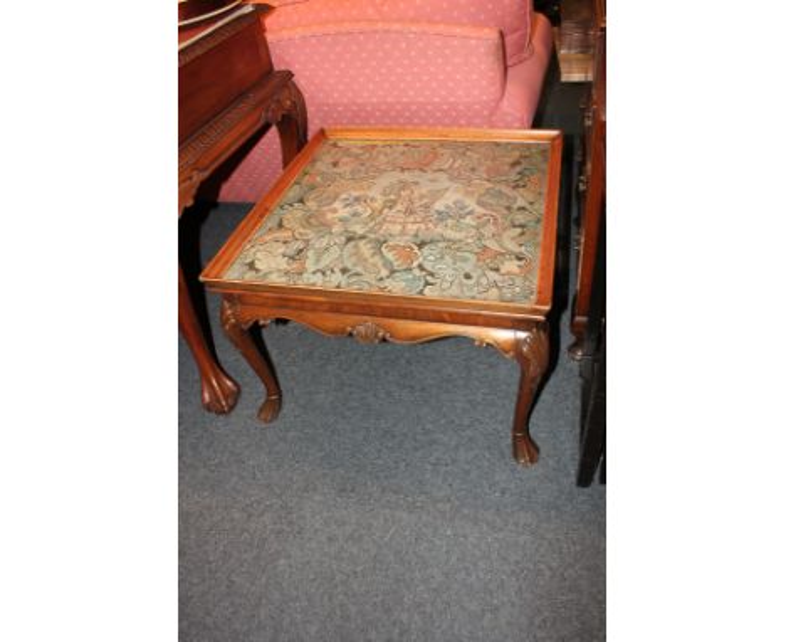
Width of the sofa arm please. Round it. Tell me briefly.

Just about 17 centimeters.

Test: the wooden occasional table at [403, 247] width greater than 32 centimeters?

Yep

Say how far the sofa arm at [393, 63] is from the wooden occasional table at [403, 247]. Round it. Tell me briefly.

Somewhere around 52 centimeters.

